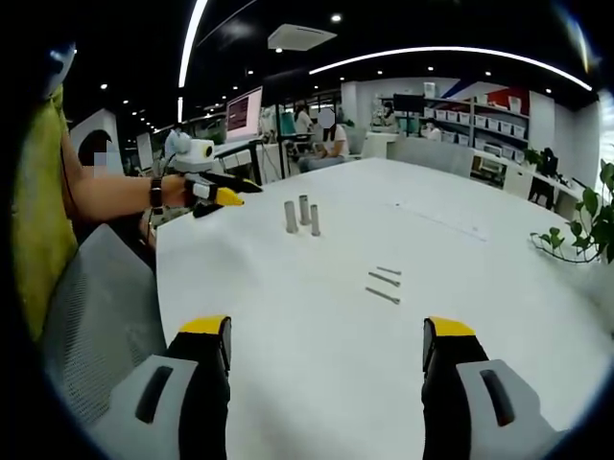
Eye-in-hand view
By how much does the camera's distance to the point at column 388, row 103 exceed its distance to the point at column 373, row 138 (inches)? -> 49.2 inches
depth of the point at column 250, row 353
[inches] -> 7.6 inches
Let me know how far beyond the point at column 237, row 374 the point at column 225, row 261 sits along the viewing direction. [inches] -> 7.2 inches
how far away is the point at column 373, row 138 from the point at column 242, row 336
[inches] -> 148.9 inches
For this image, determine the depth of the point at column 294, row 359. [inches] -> 7.4 inches
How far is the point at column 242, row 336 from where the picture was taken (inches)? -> 8.4 inches
